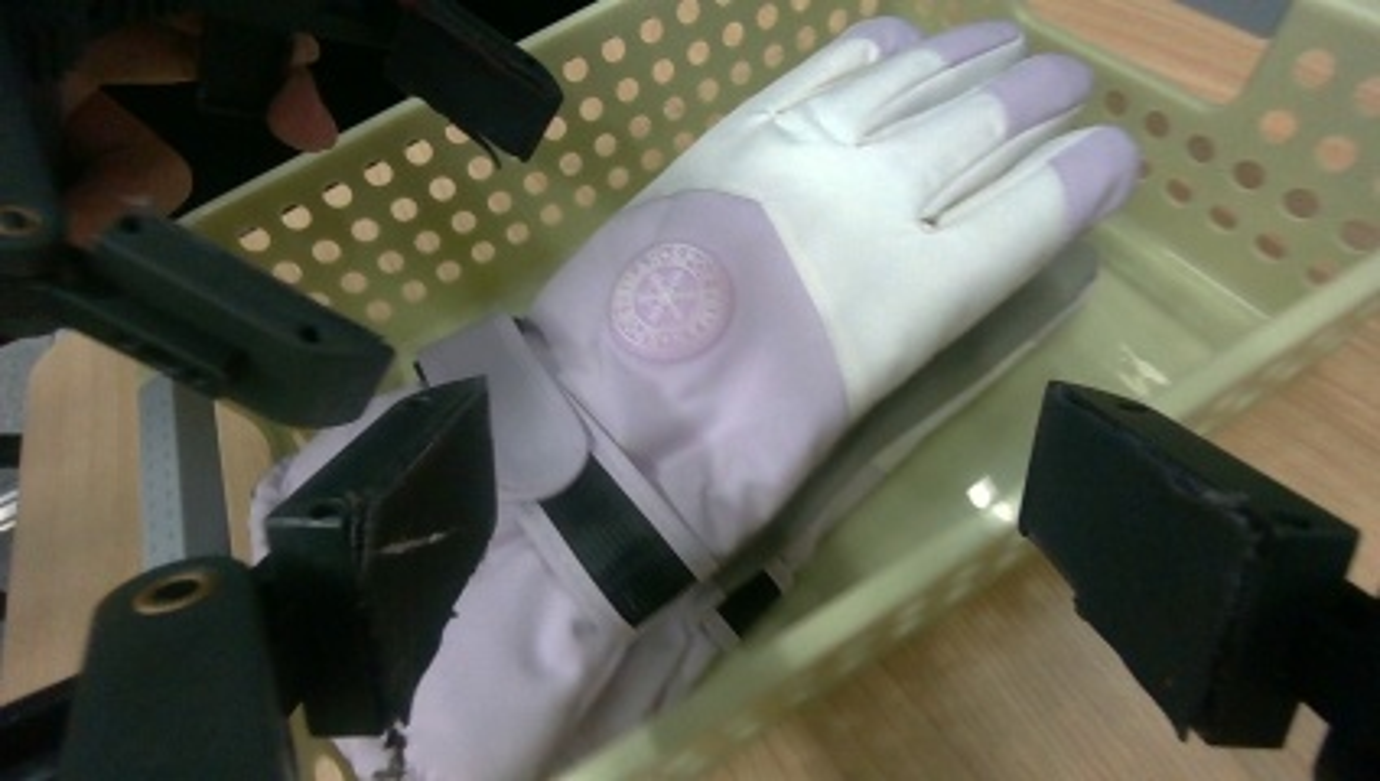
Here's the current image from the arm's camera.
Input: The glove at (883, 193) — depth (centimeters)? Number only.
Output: 16.3
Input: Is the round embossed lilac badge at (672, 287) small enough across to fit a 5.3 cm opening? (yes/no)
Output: Yes.
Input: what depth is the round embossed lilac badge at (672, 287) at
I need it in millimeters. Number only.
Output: 163
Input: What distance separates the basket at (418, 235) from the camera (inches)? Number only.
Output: 10.0
